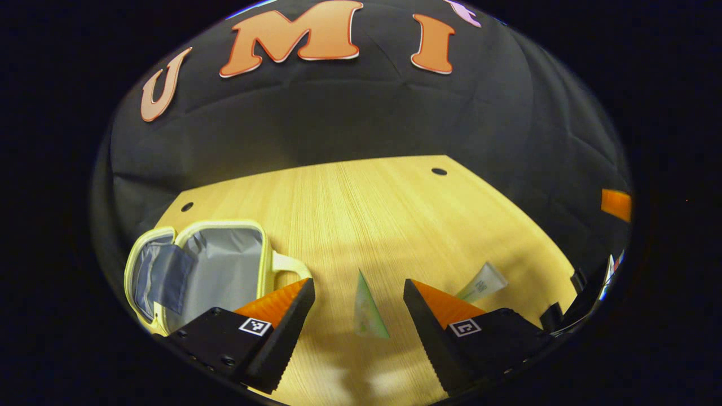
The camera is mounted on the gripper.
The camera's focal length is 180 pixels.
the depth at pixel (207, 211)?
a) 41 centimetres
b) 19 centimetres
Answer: a
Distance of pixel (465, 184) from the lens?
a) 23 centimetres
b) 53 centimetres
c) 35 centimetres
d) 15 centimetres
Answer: b
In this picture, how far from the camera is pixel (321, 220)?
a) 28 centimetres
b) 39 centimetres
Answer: b
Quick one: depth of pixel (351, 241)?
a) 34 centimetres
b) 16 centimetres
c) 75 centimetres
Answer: a
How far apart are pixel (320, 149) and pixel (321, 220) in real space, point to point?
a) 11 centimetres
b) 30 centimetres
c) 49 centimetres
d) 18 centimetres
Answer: b
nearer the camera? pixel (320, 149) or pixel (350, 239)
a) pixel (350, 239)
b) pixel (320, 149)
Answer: a
